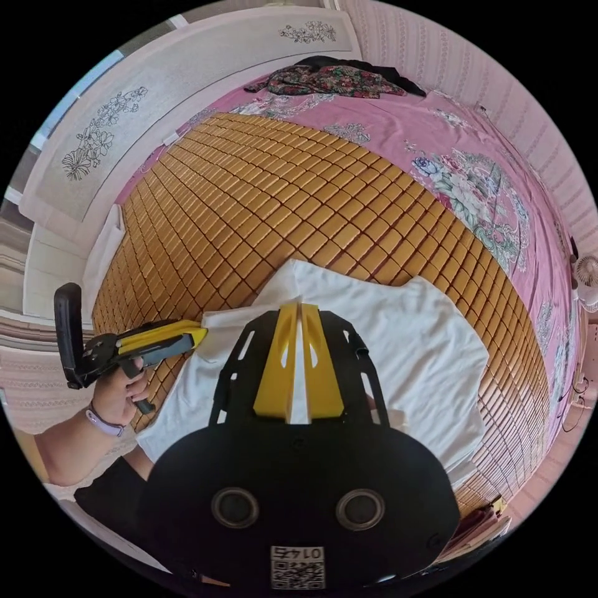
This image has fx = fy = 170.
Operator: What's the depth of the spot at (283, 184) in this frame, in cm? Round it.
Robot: 29 centimeters
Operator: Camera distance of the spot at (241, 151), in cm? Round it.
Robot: 33 centimeters
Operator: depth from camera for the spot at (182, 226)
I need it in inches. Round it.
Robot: 12 inches
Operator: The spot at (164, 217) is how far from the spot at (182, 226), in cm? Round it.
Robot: 10 centimeters
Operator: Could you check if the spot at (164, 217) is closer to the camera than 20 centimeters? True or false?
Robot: false
